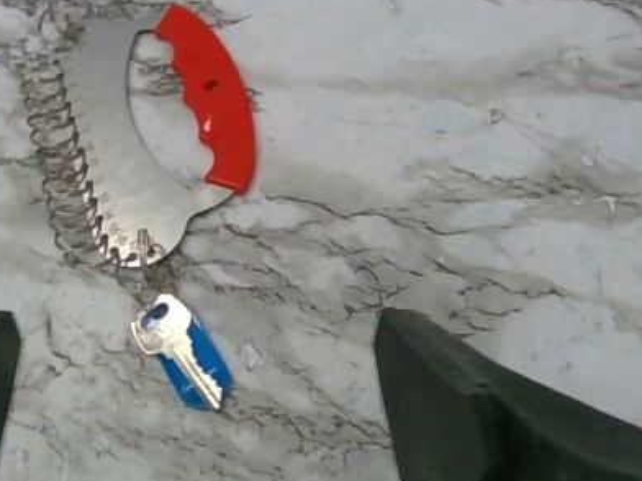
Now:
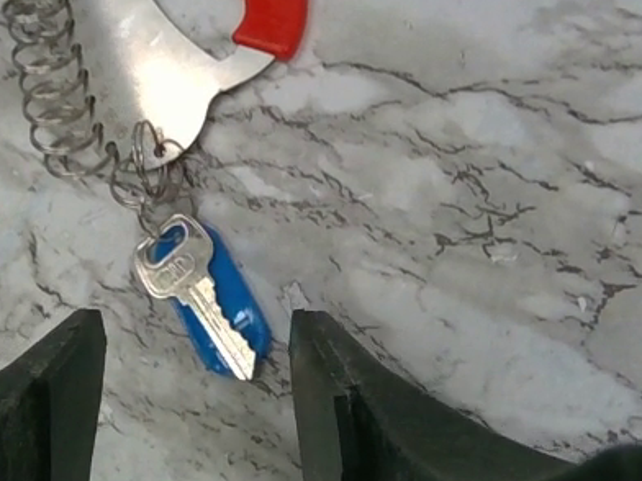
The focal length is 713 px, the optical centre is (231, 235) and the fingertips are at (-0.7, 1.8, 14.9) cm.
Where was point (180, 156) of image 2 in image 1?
[165, 256]
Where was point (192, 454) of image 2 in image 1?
[172, 469]
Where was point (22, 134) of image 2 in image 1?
[44, 241]
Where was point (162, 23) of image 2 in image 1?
[154, 168]
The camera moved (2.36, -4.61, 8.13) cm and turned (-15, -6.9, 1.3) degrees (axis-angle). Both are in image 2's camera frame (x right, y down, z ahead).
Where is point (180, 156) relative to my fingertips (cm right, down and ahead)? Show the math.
Same point in image 1: (165, 256)
Lens distortion: small
Without the rotation = (165, 256) rotated by (15, 6.9, -1.3) degrees = (249, 67)
Shift in y = 67 − 156 = -89 px
Pixels from centre = 67 − 235 = -168 px
Depth = (focal length × move down − pixels from centre × move ahead) / shift = (713 × (-4.61) − (-168) × 8.13) / (-89) = (-3286.93 − (-1365.84)) / (-89) = -1921.09 / (-89) = 21.6 cm
Right of the camera = (x − centre x) × depth / focal length = (180 − 231) × 21.6 / 713 = -1.5 cm
Down from the camera = (y − centre y) × depth / focal length = (156 − 235) × 21.6 / 713 = -2.4 cm
From the fingertips = (right, down, depth) − fingertips = (-1.5, -2.4, 21.6) − (-0.7, 1.8, 14.9) = (-0.8, -4.2, 6.7) cm
Would closing now pinch that exact spot? no
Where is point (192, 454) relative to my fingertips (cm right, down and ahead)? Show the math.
Same point in image 1: (172, 469)
Lens distortion: small
Without the rotation = (172, 469) rotated by (15, 6.9, -1.3) degrees = (262, 274)
Shift in y = 274 − 454 = -180 px
Pixels from centre = 274 − 235 = 39 px
Depth = (focal length × move down − pixels from centre × move ahead) / shift = (713 × (-4.61) − 39 × 8.13) / (-180) = (-3286.93 − 317.07) / (-180) = -3604 / (-180) = 20.0 cm
Right of the camera = (x − centre x) × depth / focal length = (192 − 231) × 20.0 / 713 = -1.1 cm
Down from the camera = (y − centre y) × depth / focal length = (454 − 235) × 20.0 / 713 = 6.1 cm
From the fingertips = (right, down, depth) − fingertips = (-1.1, 6.1, 20.0) − (-0.7, 1.8, 14.9) = (-0.4, 4.3, 5.1) cm
Would closing now pinch that exact spot? no
